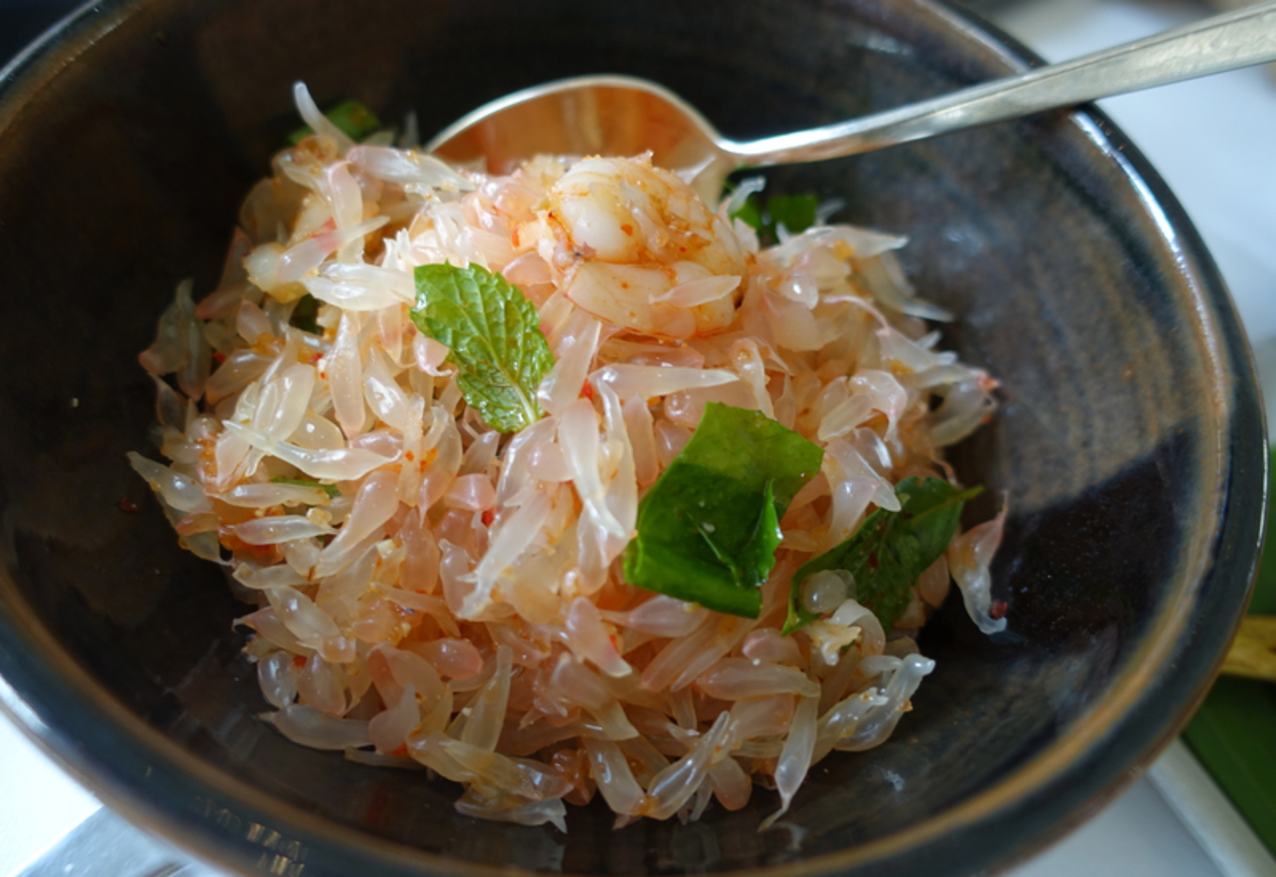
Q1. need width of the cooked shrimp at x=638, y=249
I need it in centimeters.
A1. 2.2 cm

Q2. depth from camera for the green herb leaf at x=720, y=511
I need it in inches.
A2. 5.9 in

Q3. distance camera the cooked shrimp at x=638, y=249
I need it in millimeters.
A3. 157 mm

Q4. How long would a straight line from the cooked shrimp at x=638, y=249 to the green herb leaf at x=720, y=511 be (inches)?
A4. 1.5 in

